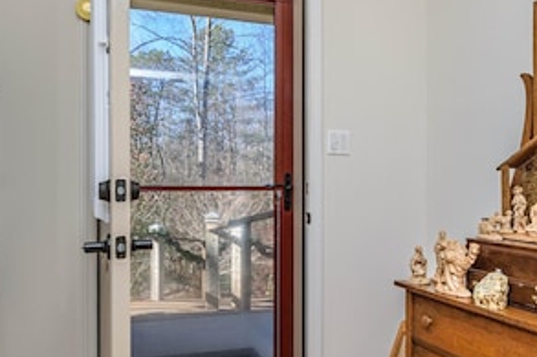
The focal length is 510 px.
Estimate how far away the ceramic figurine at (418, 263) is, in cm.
190.6
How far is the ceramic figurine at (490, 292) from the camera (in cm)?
154.2
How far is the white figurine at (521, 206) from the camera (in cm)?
177.6
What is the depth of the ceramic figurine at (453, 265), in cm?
170.6
